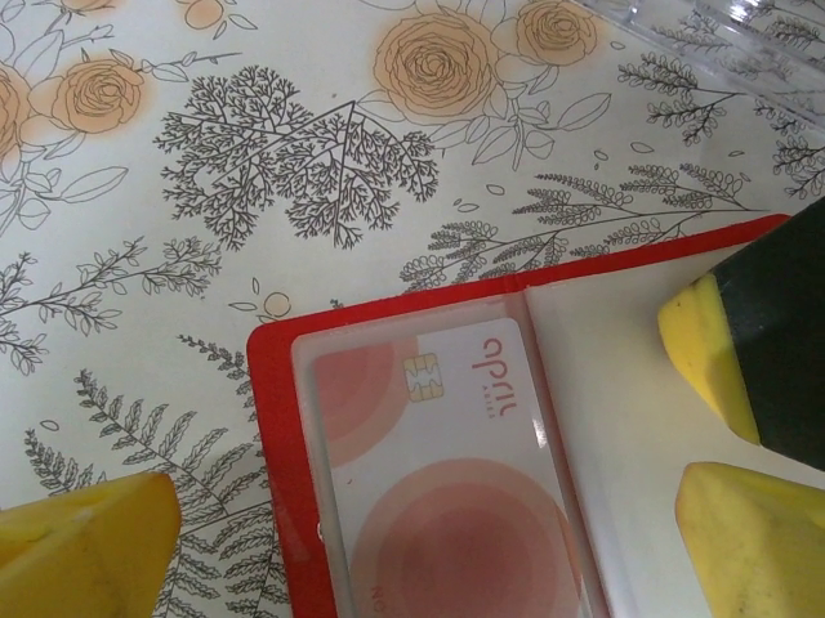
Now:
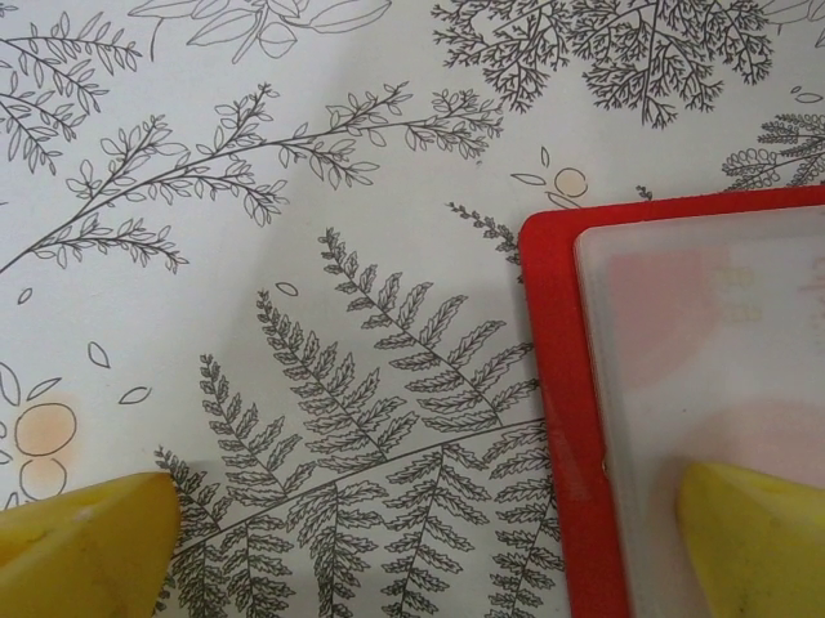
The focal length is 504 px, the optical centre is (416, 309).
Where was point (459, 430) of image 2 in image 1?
[193, 523]
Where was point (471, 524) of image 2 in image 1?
[205, 599]
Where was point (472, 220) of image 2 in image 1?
[198, 347]
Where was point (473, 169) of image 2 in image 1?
[198, 304]
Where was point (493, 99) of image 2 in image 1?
[212, 242]
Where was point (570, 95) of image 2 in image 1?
[275, 230]
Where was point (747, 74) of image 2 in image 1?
[418, 193]
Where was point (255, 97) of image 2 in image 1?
[17, 265]
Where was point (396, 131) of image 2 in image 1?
[134, 280]
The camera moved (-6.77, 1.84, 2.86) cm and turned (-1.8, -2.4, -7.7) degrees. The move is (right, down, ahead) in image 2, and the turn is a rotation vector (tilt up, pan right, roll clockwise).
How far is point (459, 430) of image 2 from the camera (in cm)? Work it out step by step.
Same point in image 1: (193, 523)
Lens distortion: small
Without the rotation = (193, 523) rotated by (1.8, 2.4, 7.7) degrees = (196, 472)
Disparity in x = 196 - 459 = -263 px
Pixels from centre = 196 - 416 = -220 px
Depth = (focal length × move right - pixels from centre × move ahead) / disparity = (504 × (-6.77) - (-220) × 2.86) / (-263) = (-3412.08 - (-629.2)) / (-263) = -2782.88 / (-263) = 10.6 cm
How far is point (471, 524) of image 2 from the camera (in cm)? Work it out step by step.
Same point in image 1: (205, 599)
Lens distortion: small
Without the rotation = (205, 599) rotated by (1.8, 2.4, 7.7) degrees = (198, 545)
Disparity in x = 198 - 471 = -273 px
Pixels from centre = 198 - 416 = -218 px
Depth = (focal length × move right - pixels from centre × move ahead) / disparity = (504 × (-6.77) - (-218) × 2.86) / (-273) = (-3412.08 - (-623.48)) / (-273) = -2788.6 / (-273) = 10.2 cm
